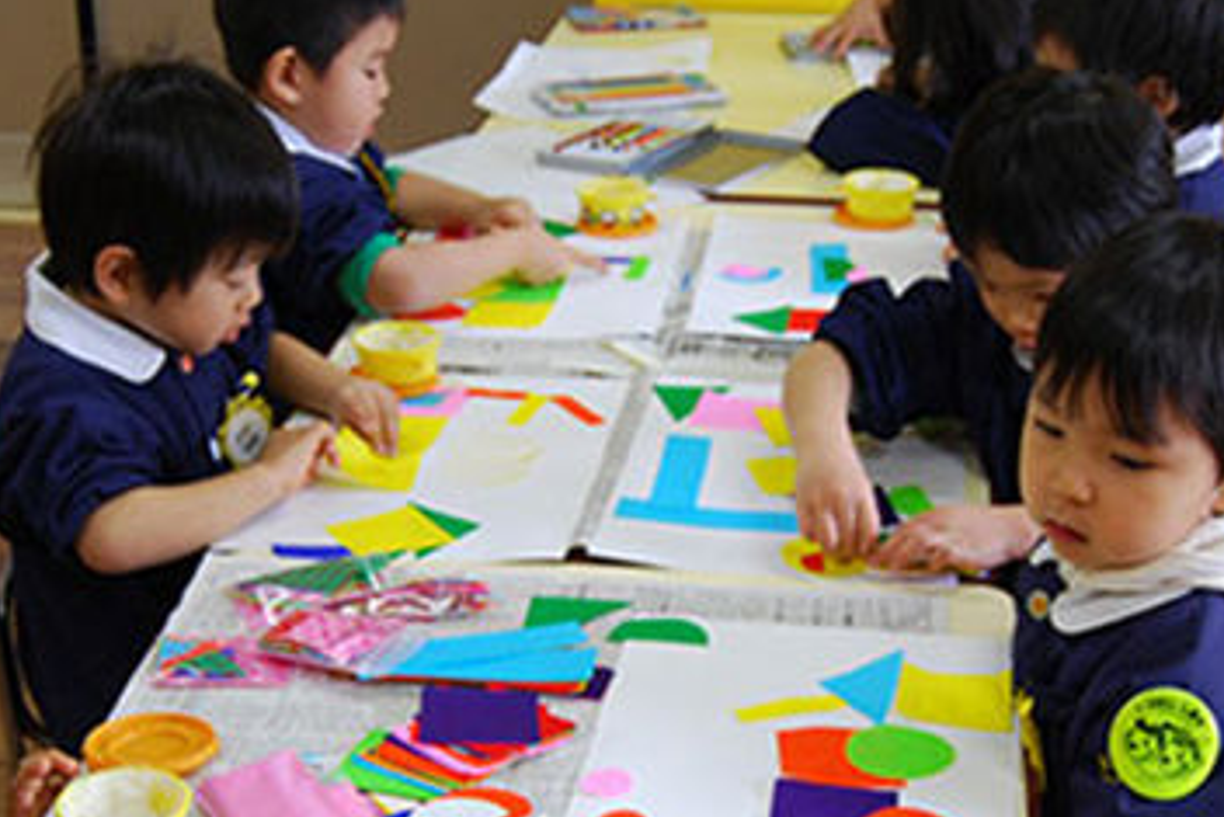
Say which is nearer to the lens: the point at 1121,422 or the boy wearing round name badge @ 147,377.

point at 1121,422

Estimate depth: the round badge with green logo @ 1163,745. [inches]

64.8

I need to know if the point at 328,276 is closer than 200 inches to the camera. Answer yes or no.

yes

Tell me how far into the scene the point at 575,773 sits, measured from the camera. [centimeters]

173.4

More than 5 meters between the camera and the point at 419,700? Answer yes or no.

no

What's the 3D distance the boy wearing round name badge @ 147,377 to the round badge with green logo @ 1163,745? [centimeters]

80.4

